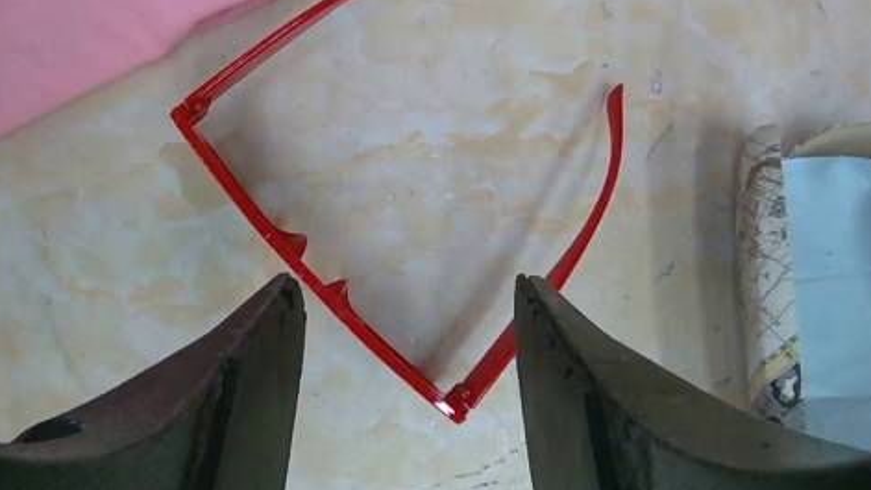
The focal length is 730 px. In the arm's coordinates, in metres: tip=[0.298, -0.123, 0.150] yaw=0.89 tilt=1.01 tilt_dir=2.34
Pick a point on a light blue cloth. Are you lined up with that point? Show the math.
Light blue cloth: at (870, 335)
Where the gripper would land if it went straight down: (352, 295)
Error right in the picture: about 0.210 m
Error up in the picture: about -0.018 m
Picture right, in the arm's axes = (cos(yaw), sin(yaw)) = (cos(0.89), sin(0.89)) = (0.629, 0.777)
Picture up, in the arm's axes = (-sin(yaw), cos(yaw)) = (-0.777, 0.629)
Move = error right * picture right + error up * picture up = 0.210 * (0.629, 0.777) + (-0.018) * (-0.777, 0.629) = (0.146, 0.152) m
Goal = tip + move = (0.298, -0.123) + (0.146, 0.152) = (0.444, 0.029) m
Length of the move = sqrt(0.146^2 + 0.152^2) = 0.211 m
Lined up (within 0.02 m)? 0.211 >= 0.02, so no
